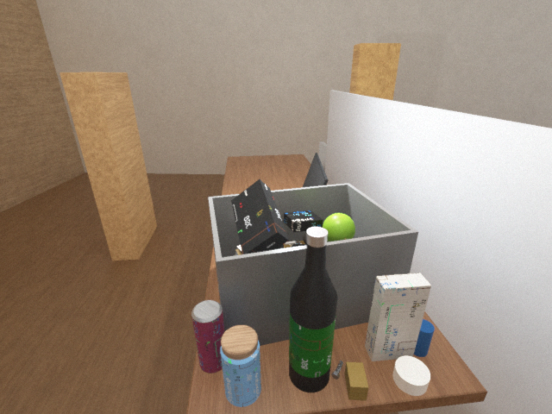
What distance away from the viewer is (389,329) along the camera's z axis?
54.2 centimetres

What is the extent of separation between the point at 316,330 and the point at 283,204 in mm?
416

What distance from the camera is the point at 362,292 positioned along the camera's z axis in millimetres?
622

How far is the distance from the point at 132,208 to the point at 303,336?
1999 mm

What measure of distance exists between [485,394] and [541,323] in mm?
197

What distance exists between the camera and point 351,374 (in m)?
0.512

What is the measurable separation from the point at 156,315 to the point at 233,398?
4.595 feet

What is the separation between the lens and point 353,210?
829mm

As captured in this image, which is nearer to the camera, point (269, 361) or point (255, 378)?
point (255, 378)

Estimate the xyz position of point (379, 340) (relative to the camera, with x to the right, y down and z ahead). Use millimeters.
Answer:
(194, 248, 550)

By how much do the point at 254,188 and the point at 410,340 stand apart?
44.4cm

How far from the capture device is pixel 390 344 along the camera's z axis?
55.8 centimetres

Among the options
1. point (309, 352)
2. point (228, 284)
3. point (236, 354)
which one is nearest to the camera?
point (236, 354)

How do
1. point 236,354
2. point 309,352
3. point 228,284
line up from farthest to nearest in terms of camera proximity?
point 228,284, point 309,352, point 236,354

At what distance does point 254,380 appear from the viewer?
0.478 metres

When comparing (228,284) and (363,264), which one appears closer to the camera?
(228,284)

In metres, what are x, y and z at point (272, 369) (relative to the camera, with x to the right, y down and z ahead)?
(-0.006, 0.308, 0.559)

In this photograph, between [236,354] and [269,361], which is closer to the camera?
[236,354]

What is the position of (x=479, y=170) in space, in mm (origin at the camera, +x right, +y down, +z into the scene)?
(498, -89, 721)

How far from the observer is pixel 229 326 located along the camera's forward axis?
0.567 meters

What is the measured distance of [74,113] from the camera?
5.800 feet

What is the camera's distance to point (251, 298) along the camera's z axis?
553 millimetres

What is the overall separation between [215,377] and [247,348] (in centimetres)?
15.2
